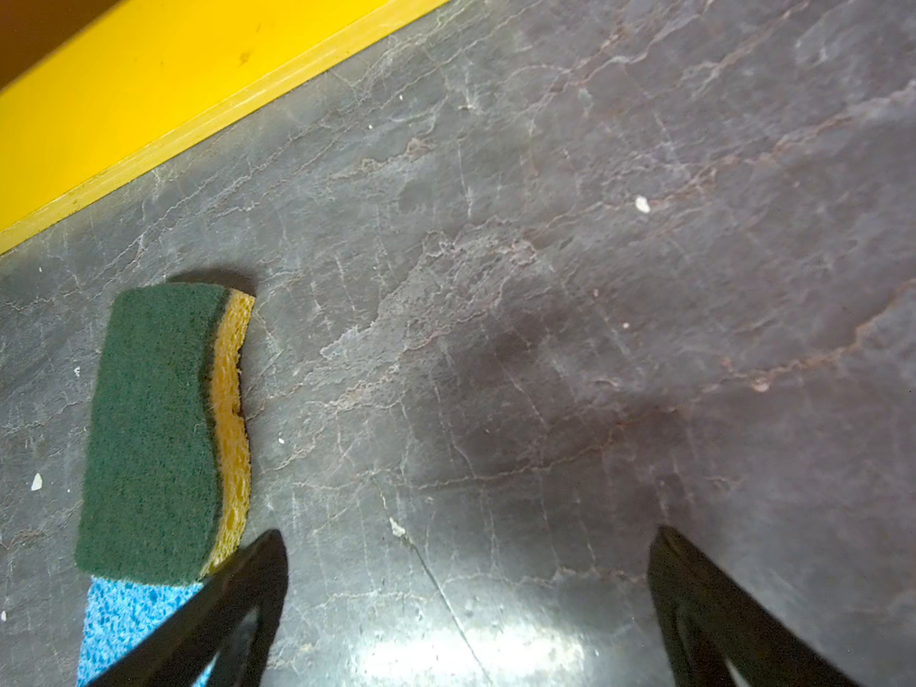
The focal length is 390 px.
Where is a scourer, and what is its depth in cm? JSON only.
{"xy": [169, 473], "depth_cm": 15.1}
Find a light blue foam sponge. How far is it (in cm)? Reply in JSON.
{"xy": [127, 611], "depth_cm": 15.7}
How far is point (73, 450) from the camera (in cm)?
20.6
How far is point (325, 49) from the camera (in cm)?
18.0
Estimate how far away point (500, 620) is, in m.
0.13
